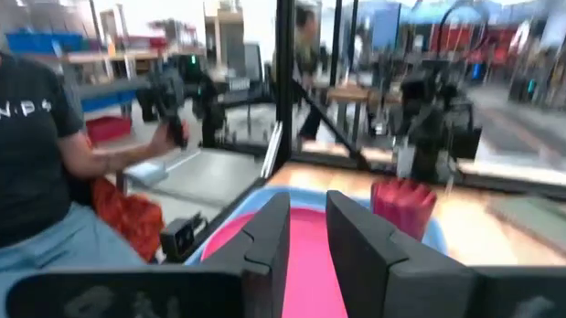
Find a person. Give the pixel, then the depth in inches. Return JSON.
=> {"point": [37, 160], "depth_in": 23.4}
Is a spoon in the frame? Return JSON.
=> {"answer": false}
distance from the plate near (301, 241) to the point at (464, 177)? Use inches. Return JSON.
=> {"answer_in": 18.8}
